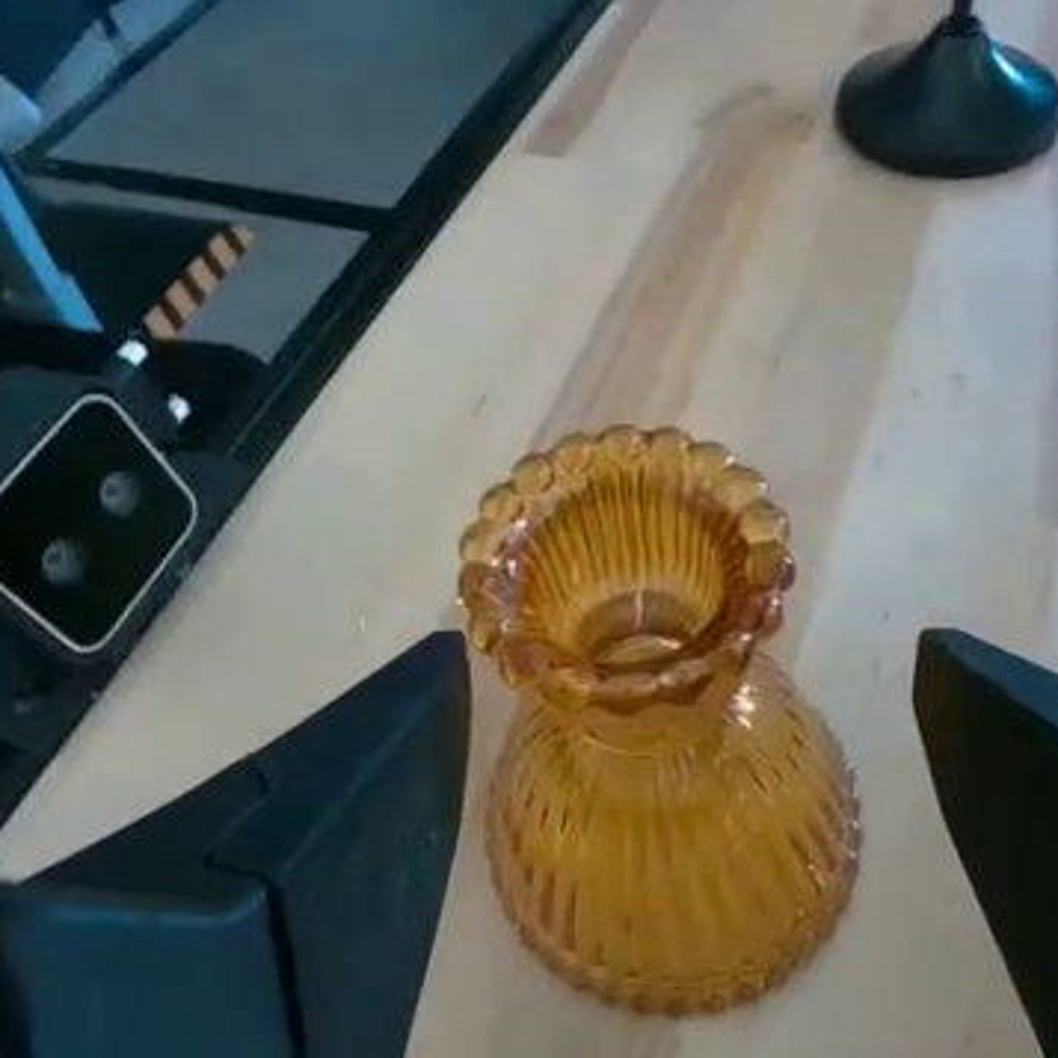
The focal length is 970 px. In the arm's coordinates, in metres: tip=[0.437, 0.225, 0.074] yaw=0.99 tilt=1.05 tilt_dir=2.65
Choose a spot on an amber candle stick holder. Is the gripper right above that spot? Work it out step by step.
Amber candle stick holder: at (671, 825)
Going straight down, the gripper lands at: (719, 687)
Offset right in the picture ~ -0.011 m
Offset up in the picture ~ 0.001 m
Picture right, in the arm's axes = (cos(yaw), sin(yaw)) = (cos(0.99), sin(0.99)) = (0.549, 0.836)
Picture up, in the arm's axes = (-sin(yaw), cos(yaw)) = (-0.836, 0.549)
Move = offset right * picture right + offset up * picture up = -0.011 * (0.549, 0.836) + 0.001 * (-0.836, 0.549) = (-0.007, -0.009) m
Target = tip + move = (0.437, 0.225) + (-0.007, -0.009) = (0.430, 0.216) m
Length of the move = sqrt((-0.007)**2 + (-0.009)**2) = 0.011 m
Lined up (within 0.02 m)? 0.011 < 0.02, so yes
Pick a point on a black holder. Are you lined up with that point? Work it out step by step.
Black holder: at (946, 108)
Going straight down, the gripper lands at: (719, 687)
Offset right in the picture ~ 0.077 m
Offset up in the picture ~ 0.222 m
Picture right, in the arm's axes = (cos(yaw), sin(yaw)) = (cos(0.99), sin(0.99)) = (0.549, 0.836)
Picture up, in the arm's axes = (-sin(yaw), cos(yaw)) = (-0.836, 0.549)
Move = offset right * picture right + offset up * picture up = 0.077 * (0.549, 0.836) + 0.222 * (-0.836, 0.549) = (-0.143, 0.186) m
Target = tip + move = (0.437, 0.225) + (-0.143, 0.186) = (0.294, 0.411) m
Length of the move = sqrt((-0.143)**2 + 0.186**2) = 0.235 m
Lined up (within 0.02 m)? 0.235 >= 0.02, so no
